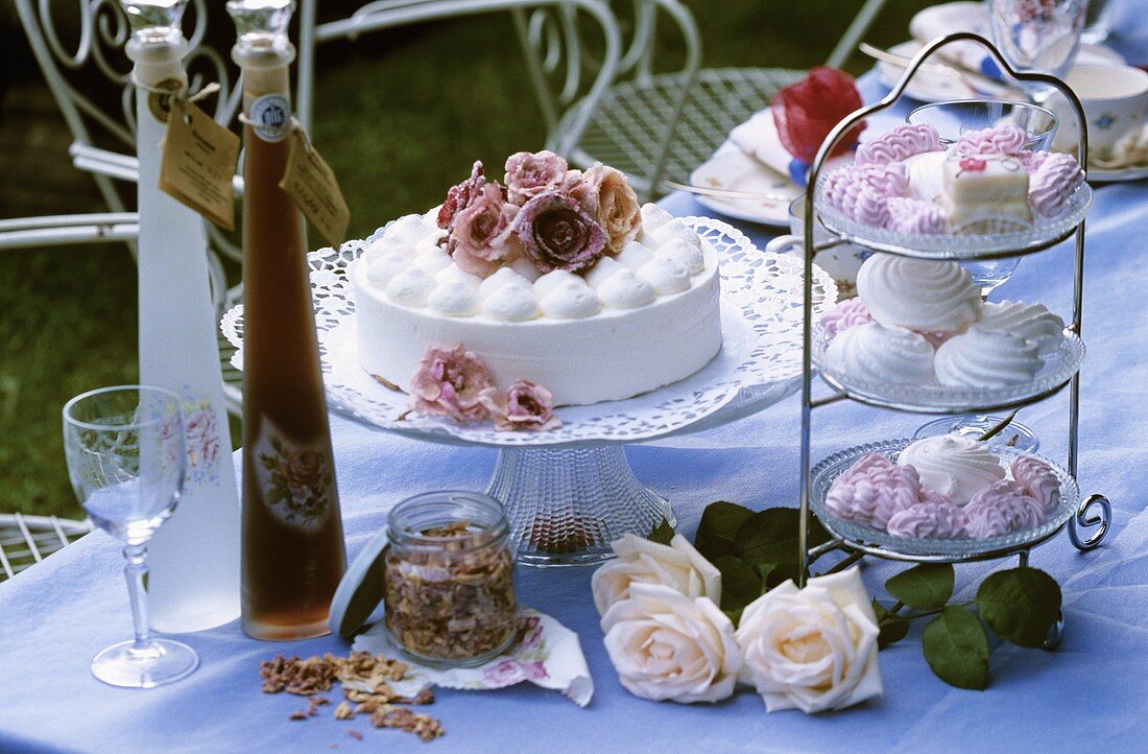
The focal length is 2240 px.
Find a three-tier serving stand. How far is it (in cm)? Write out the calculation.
Location: (1083, 505)
Edges: (941, 37), (951, 561)
Size in the image = √((951 - 941)² + (561 - 37)²) = 524 px
Physical size ≈ 29.5 cm
Distance = focal length · physical size / size in the image = 2240 · 29.5 / 524 = 126.1 cm
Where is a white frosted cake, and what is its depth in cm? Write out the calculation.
Location: (540, 305)
Edges: (354, 287), (715, 308)
Size in the image = √((715 - 354)² + (308 - 287)²) = 362 px
Physical size ≈ 21.8 cm
Distance = focal length · physical size / size in the image = 2240 · 21.8 / 362 = 134.9 cm
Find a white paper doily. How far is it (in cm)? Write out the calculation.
Location: (612, 420)
Edges: (236, 364), (833, 305)
Size in the image = √((833 - 236)² + (364 - 305)²) = 600 px
Physical size ≈ 37.5 cm
Distance = focal length · physical size / size in the image = 2240 · 37.5 / 600 = 140.0 cm
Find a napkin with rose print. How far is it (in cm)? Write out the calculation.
Location: (511, 666)
Edges: (353, 649), (584, 662)
Size in the image = √((584 - 353)² + (662 - 649)²) = 231 px
Physical size ≈ 12.9 cm
Distance = focal length · physical size / size in the image = 2240 · 12.9 / 231 = 125.1 cm
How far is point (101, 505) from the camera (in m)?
1.200
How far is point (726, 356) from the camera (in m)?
1.411
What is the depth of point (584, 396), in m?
1.337
